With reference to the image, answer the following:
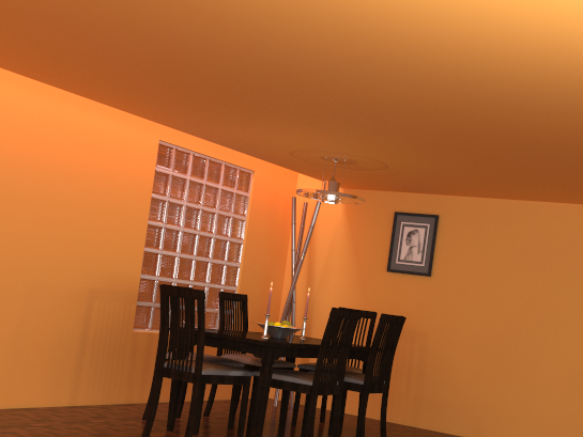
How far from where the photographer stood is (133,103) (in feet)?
16.6

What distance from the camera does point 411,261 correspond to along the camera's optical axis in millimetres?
6976

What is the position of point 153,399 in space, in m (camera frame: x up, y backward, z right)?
(-0.94, -4.94, -0.72)

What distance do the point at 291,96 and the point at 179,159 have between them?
2.26 metres

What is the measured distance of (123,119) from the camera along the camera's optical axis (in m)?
5.95

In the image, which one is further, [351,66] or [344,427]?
[344,427]

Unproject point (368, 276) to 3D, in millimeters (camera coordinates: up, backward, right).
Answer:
(-438, -7170, 585)

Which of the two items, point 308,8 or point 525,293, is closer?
point 308,8

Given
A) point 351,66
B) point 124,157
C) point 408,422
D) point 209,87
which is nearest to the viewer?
point 351,66

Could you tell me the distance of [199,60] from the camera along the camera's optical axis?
3878mm

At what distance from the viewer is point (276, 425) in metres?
5.96

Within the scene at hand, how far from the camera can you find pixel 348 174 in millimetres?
6579

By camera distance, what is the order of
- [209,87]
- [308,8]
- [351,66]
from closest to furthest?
[308,8], [351,66], [209,87]

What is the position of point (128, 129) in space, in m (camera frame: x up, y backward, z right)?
(0.54, -6.00, -1.00)

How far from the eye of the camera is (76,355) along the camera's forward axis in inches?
226

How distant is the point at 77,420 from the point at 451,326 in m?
2.80

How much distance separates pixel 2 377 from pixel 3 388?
6cm

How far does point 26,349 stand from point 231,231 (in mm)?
1983

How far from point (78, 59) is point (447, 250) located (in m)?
3.47

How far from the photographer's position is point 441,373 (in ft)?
22.1

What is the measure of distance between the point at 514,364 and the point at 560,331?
0.40m

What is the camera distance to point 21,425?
15.8ft

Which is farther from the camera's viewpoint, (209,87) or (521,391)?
(521,391)
